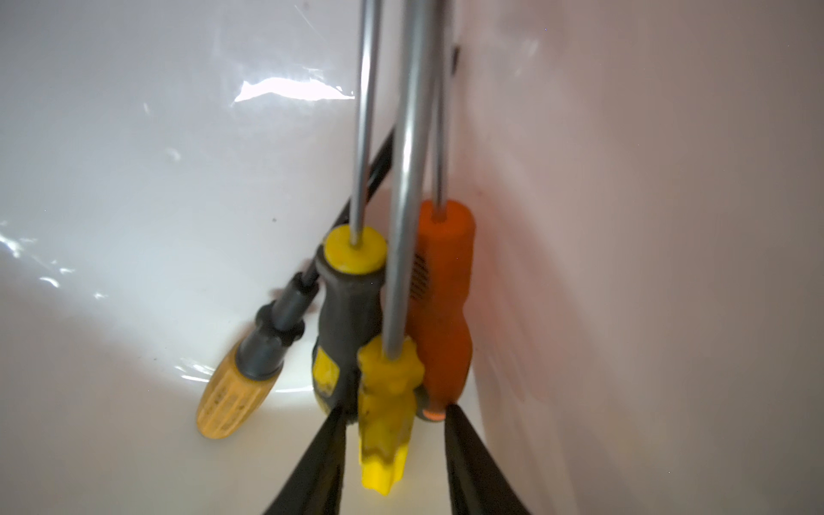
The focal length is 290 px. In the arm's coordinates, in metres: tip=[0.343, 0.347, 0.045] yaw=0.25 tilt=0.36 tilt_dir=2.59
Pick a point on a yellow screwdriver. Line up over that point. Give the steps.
Yellow screwdriver: pixel (388, 446)
Going straight down, the gripper lands at: (403, 421)
Gap right in the picture: about -0.002 m
Gap up in the picture: about -0.001 m
Picture right, in the arm's axes = (cos(yaw), sin(yaw)) = (cos(0.25), sin(0.25)) = (0.969, 0.247)
Picture up, in the arm's axes = (-sin(yaw), cos(yaw)) = (-0.247, 0.969)
Move = gap right * picture right + gap up * picture up = -0.002 * (0.969, 0.247) + (-0.001) * (-0.247, 0.969) = (-0.002, -0.001) m
Goal = tip + move = (0.343, 0.347) + (-0.002, -0.001) = (0.341, 0.346) m
Distance to move = sqrt((-0.002)^2 + (-0.001)^2) = 0.002 m
Lined up before the move (within 0.02 m)? 0.002 < 0.02, so yes
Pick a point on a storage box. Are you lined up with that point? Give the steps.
Storage box: pixel (134, 133)
Going straight down, the gripper lands at: (403, 421)
Gap right in the picture: about -0.089 m
Gap up in the picture: about 0.086 m
Picture right, in the arm's axes = (cos(yaw), sin(yaw)) = (cos(0.25), sin(0.25)) = (0.969, 0.247)
Picture up, in the arm's axes = (-sin(yaw), cos(yaw)) = (-0.247, 0.969)
Move = gap right * picture right + gap up * picture up = -0.089 * (0.969, 0.247) + 0.086 * (-0.247, 0.969) = (-0.107, 0.061) m
Goal = tip + move = (0.343, 0.347) + (-0.107, 0.061) = (0.236, 0.408) m
Distance to move = sqrt((-0.107)^2 + 0.061^2) = 0.123 m
Lined up (within 0.02 m)? 0.123 >= 0.02, so no
